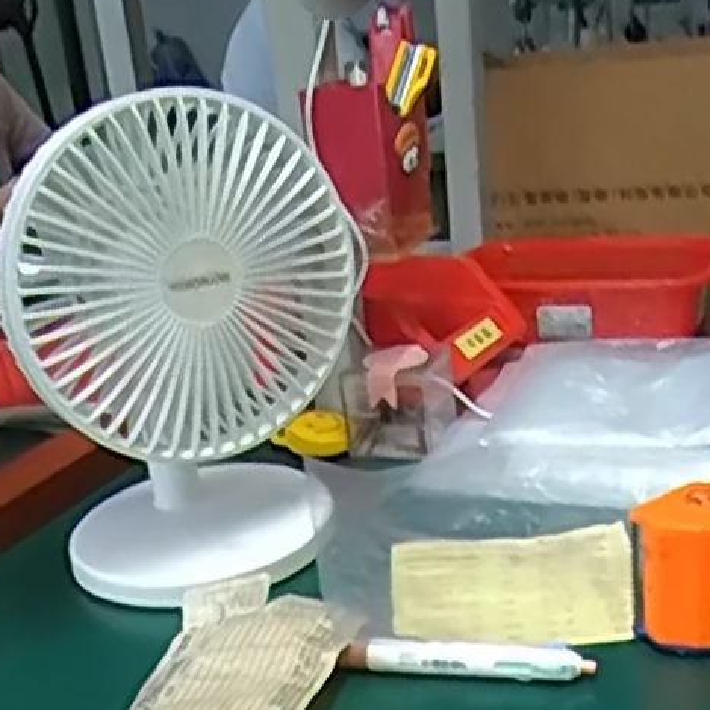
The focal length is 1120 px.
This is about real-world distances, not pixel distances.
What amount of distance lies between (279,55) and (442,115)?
336 mm

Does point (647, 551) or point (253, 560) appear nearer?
point (647, 551)

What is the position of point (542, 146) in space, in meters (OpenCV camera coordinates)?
(0.209, -0.232, 1.250)

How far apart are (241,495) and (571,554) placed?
183 mm

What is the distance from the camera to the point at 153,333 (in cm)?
50.9

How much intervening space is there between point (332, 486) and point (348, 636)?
148 millimetres

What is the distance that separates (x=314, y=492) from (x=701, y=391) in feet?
0.713

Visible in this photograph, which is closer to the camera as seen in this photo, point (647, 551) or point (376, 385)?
point (647, 551)

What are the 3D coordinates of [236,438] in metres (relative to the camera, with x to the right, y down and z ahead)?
(-0.057, 0.040, 0.541)

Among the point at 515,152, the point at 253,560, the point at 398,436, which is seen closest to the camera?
the point at 253,560

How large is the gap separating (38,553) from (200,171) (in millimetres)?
213

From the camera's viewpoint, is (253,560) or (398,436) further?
(398,436)

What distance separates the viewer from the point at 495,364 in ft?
2.678

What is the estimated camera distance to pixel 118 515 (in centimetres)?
60.8

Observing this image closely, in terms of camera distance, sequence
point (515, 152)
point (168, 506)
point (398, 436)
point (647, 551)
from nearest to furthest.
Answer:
1. point (647, 551)
2. point (168, 506)
3. point (398, 436)
4. point (515, 152)

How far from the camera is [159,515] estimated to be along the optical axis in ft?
1.969

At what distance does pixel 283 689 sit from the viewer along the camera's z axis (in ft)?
1.410

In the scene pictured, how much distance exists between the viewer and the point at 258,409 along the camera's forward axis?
0.545m

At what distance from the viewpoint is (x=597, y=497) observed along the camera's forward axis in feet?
1.880

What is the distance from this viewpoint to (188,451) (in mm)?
529

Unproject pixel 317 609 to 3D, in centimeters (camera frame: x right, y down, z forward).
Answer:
(-1.7, 11.1, 48.4)

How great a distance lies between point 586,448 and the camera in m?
0.591

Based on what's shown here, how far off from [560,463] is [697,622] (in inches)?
6.41
